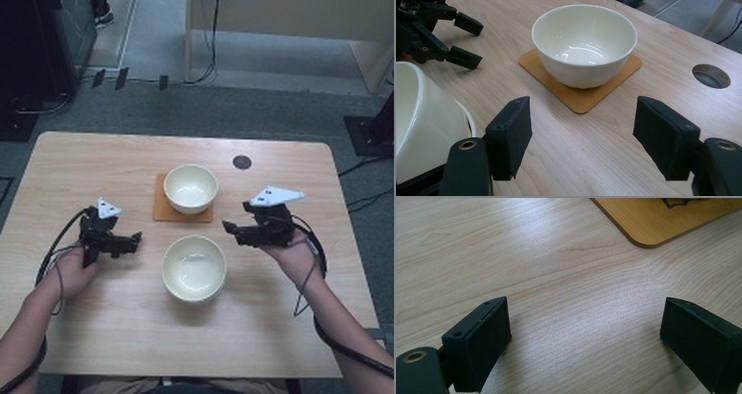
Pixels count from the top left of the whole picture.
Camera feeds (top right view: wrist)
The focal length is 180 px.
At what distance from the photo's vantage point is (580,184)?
17.0 cm

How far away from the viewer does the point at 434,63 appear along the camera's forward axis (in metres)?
0.274

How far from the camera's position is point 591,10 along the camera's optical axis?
9.46 inches

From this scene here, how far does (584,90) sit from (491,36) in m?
0.203

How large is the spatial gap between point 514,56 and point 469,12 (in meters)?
0.185

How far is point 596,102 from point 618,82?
0.047 meters

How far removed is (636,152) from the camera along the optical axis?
18.8 cm

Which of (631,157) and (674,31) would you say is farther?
(674,31)

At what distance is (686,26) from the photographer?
1481 mm

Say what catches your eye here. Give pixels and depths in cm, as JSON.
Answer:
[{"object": "square orange-brown coaster", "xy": [588, 99], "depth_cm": 22.5}]

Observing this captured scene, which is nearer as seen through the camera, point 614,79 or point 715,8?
point 614,79

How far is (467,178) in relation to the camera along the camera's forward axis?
50mm

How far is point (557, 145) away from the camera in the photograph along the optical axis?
0.633 feet

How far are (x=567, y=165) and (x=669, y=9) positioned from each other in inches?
77.76

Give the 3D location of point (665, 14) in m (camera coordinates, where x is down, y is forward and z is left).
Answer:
(-0.749, 1.594, -0.880)

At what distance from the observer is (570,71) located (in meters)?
0.182

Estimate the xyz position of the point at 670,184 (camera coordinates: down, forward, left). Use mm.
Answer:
(84, 170, -98)

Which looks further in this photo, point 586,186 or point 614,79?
point 614,79
